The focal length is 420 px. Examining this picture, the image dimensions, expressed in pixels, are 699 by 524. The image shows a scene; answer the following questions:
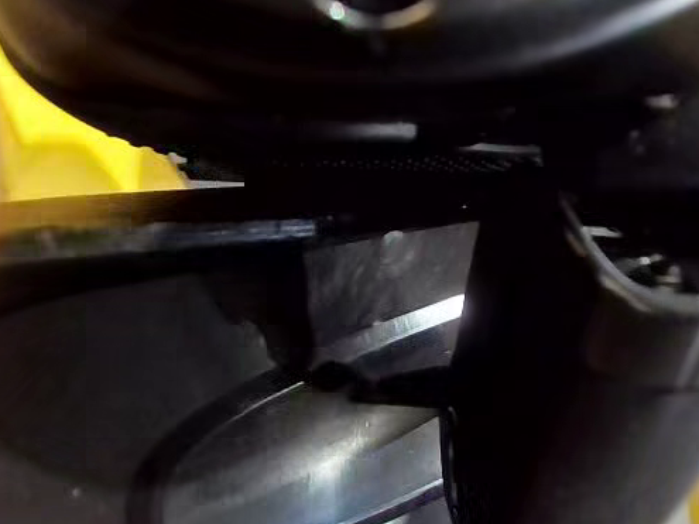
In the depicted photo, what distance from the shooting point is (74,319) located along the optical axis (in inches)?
3.52

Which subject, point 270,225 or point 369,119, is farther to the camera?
point 270,225

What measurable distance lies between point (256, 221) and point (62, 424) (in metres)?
0.068

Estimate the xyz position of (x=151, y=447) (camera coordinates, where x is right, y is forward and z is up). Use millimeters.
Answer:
(-47, 105, -44)

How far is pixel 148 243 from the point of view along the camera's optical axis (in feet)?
0.257

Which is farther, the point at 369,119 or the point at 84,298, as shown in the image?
the point at 84,298

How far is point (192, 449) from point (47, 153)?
148 millimetres

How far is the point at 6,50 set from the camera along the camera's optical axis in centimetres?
6.4

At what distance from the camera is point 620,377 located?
0.171 ft

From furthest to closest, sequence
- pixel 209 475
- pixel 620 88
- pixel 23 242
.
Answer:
pixel 209 475 > pixel 23 242 > pixel 620 88

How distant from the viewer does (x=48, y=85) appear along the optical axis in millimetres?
64

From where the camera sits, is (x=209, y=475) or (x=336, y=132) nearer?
(x=336, y=132)

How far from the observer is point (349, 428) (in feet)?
0.393

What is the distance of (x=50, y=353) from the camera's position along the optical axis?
9.3 centimetres

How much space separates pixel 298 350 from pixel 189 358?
0.025 metres

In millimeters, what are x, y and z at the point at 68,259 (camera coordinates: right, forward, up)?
(-48, 76, 1)

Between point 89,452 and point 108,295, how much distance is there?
0.046m

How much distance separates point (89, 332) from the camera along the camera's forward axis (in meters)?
0.092

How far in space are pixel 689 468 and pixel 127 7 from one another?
9.5 centimetres

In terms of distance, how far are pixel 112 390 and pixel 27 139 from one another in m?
0.129

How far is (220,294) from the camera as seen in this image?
0.090 metres

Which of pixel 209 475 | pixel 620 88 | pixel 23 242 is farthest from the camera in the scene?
pixel 209 475

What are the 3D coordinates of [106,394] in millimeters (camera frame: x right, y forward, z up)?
(-54, 99, -30)
